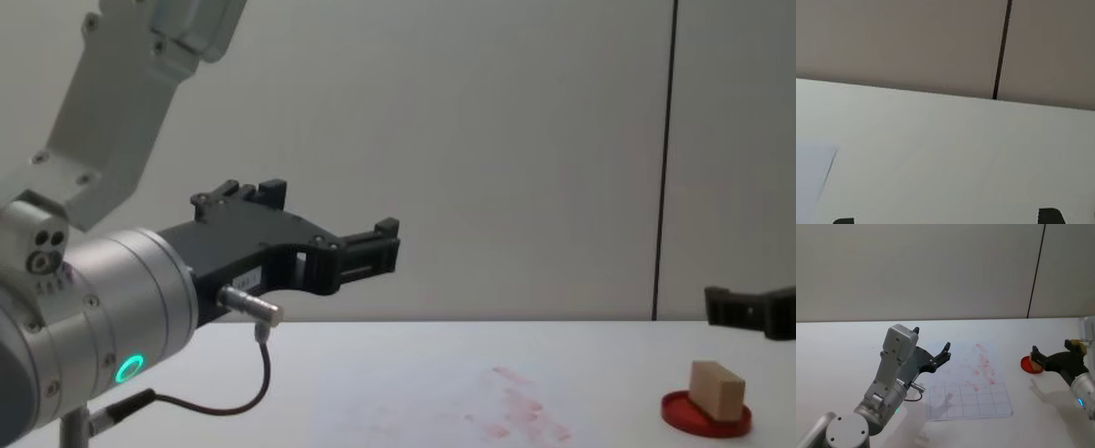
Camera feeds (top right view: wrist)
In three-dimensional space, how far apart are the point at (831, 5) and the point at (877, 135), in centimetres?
15.8 centimetres
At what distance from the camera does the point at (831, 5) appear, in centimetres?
48.3 centimetres
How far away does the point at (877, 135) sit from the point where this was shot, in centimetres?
45.7 centimetres
